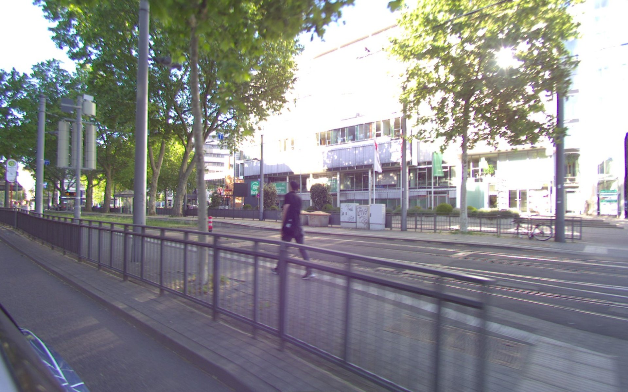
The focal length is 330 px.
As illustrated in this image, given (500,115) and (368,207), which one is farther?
(368,207)

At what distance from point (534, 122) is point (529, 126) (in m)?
1.32

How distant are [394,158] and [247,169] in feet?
102

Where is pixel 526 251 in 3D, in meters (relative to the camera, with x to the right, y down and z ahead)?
(7.08, 1.80, 10.64)

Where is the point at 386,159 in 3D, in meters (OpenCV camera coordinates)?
(10.27, -4.57, 43.33)

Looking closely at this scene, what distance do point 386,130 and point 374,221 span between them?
2956 centimetres

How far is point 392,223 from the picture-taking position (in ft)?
59.5

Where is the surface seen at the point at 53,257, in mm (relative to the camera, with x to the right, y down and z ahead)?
(-6271, 1484, 8005)

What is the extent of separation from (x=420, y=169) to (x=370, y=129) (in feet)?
29.4

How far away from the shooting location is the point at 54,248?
31.4 feet

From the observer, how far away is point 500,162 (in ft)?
119

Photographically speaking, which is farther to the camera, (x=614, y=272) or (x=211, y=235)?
(x=211, y=235)

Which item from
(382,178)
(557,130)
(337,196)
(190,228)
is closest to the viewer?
(557,130)

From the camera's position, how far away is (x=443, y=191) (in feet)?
131

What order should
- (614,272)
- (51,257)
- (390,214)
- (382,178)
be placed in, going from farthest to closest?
(382,178) > (390,214) > (51,257) > (614,272)

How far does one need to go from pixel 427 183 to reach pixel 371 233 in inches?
1101

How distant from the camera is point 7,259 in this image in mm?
8268

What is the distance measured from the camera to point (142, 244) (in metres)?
10.3

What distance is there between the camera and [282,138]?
57124mm

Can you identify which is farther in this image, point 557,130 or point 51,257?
point 557,130

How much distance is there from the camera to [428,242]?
1250cm

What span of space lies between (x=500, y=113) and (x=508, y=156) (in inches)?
1007

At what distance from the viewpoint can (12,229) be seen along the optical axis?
14644 mm
